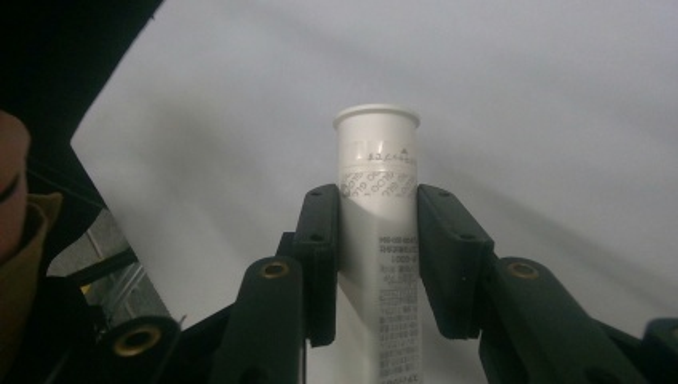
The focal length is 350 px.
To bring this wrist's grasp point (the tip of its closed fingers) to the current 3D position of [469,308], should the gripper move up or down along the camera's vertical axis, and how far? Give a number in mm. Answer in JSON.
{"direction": "down", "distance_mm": 17}

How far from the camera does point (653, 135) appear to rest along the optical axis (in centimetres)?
11.8

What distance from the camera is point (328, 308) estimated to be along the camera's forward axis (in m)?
0.072

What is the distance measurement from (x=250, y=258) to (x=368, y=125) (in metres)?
0.118

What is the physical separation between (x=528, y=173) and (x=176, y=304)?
0.184 m

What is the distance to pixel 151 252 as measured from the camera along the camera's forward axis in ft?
0.679

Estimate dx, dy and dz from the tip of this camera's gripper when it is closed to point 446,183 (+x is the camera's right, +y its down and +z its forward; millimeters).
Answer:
(36, -10, 32)

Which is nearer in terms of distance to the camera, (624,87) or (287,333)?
(287,333)

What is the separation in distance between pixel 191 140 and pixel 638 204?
0.221 metres

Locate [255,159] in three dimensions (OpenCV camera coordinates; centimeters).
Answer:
(-4.6, -1.8, 19.1)

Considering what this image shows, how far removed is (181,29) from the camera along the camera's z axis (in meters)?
0.252

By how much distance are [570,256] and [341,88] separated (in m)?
0.125

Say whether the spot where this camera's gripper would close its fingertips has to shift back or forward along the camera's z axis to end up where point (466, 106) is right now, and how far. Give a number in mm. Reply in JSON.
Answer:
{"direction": "forward", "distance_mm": 37}

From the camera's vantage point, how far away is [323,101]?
182 mm

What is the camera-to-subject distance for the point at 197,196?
0.202 meters

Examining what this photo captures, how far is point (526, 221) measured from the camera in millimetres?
128

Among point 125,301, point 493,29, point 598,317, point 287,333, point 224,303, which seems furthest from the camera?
point 125,301

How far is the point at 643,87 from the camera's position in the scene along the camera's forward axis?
12.3 centimetres

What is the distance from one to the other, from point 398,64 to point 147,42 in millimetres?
209

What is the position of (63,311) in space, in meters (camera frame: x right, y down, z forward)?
(-0.187, 0.081, 0.234)

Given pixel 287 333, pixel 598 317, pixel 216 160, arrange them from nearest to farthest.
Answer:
pixel 287 333 < pixel 598 317 < pixel 216 160

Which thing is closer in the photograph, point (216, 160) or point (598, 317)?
point (598, 317)

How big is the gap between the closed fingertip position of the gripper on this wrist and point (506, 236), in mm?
57

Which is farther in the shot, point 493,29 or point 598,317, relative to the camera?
point 493,29

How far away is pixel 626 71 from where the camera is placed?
0.127 m

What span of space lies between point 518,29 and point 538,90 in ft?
0.101

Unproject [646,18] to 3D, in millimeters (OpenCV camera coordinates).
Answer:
(114, -64, 128)
